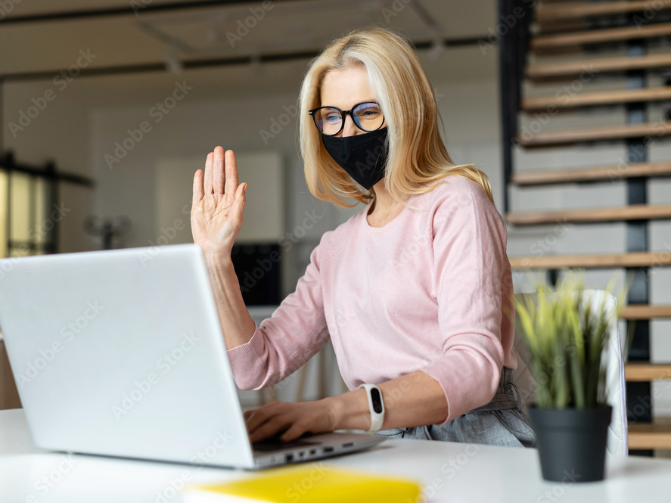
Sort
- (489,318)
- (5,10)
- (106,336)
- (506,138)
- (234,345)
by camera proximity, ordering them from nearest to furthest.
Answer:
(106,336) < (489,318) < (234,345) < (506,138) < (5,10)

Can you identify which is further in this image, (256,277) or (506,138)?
(256,277)

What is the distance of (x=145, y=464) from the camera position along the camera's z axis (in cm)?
96

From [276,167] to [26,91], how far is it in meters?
2.68

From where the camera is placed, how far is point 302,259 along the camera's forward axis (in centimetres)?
798

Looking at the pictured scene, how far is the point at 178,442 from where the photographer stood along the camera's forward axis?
0.89 metres

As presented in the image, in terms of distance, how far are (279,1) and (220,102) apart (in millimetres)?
2949

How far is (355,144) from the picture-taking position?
1.53m

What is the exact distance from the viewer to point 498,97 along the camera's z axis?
7568mm

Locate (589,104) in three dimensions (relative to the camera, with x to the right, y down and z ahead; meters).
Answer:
(1.34, -0.78, 3.89)

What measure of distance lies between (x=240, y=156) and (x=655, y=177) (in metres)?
5.13

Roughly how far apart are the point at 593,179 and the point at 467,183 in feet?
8.58

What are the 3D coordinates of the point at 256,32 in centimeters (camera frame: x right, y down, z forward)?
(-66, -181, 614)

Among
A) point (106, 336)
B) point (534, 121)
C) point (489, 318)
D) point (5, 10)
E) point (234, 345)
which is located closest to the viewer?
point (106, 336)

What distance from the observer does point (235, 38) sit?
6.26m

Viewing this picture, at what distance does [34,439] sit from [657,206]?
317 cm

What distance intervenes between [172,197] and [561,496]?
769cm

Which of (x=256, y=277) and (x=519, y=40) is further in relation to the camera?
(x=256, y=277)

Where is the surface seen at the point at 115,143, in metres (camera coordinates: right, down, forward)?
(-2.54, -1.25, 8.56)

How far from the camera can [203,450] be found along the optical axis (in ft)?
2.84

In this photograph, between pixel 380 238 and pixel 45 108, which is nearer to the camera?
pixel 380 238

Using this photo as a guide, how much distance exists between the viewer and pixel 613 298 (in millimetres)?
1265

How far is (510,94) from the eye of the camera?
385 cm
